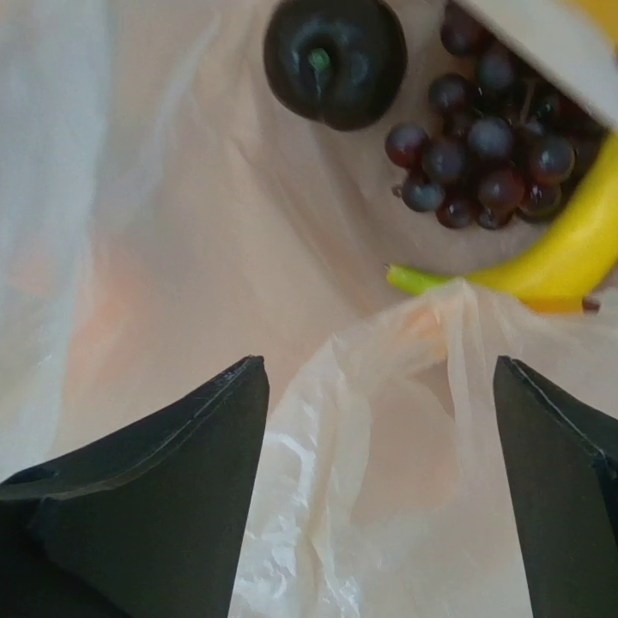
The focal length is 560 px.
Input: In OpenGL-style texture coordinates with v = 0 at the bottom of the image, which has the smaller v, the dark round fruit near (336, 58) or the yellow banana?
Output: The yellow banana
Input: Which has fewer pixel columns between it and the image's right edge: the yellow banana or the dark round fruit near (336, 58)?
Output: The yellow banana
Input: Looking through the wrist camera, on which side of the gripper would you find the yellow banana: left or right?
Output: Right
